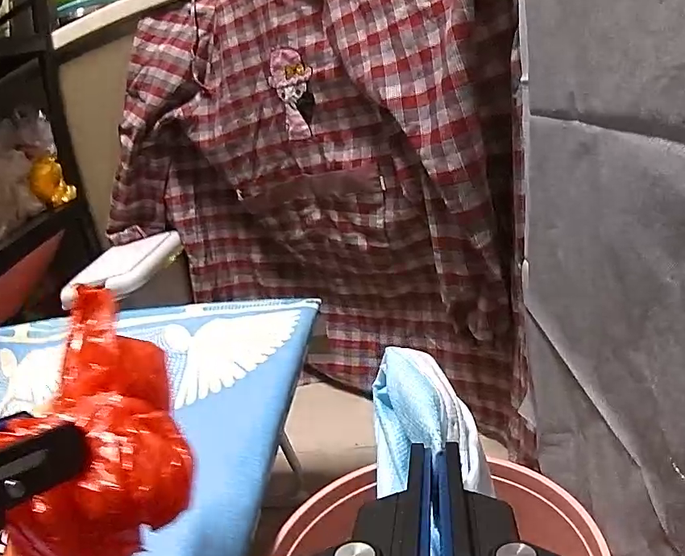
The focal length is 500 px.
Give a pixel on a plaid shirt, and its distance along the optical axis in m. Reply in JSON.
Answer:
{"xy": [334, 155], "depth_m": 0.727}

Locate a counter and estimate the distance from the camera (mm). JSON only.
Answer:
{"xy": [166, 0], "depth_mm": 791}

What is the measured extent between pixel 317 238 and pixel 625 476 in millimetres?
639

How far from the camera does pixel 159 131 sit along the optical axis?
85.3 centimetres

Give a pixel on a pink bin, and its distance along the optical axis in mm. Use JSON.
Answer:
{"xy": [563, 520], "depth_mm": 311}

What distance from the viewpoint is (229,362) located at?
19.99 inches

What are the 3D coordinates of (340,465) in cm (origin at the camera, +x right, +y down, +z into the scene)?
(-1.0, 30.6, 77.8)

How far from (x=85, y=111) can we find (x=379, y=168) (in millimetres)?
664

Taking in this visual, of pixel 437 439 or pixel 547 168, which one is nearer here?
pixel 437 439

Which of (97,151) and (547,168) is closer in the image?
(547,168)

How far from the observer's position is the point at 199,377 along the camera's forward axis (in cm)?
49.5

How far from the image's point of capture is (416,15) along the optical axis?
1.637ft

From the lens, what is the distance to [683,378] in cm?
17.6

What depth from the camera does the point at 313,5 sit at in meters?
0.657

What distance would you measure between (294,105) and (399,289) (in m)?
0.335

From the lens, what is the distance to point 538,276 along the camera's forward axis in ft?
1.420

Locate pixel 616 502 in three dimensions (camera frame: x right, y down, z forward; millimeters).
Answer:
(175, 145, 262)

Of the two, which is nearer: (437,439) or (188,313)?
(437,439)

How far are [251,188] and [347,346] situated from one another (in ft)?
1.089

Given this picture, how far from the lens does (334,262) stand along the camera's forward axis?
0.845 meters
